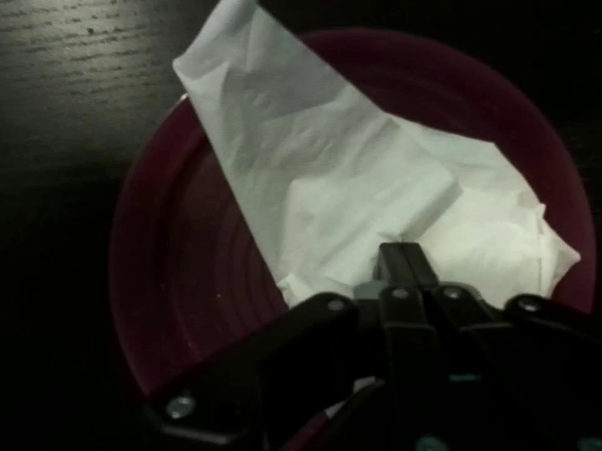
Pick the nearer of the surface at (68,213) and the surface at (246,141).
the surface at (246,141)
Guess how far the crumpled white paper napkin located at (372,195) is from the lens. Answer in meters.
0.17 m
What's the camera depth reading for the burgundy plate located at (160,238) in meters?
0.19 m
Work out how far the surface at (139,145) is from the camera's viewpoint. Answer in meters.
0.19 m
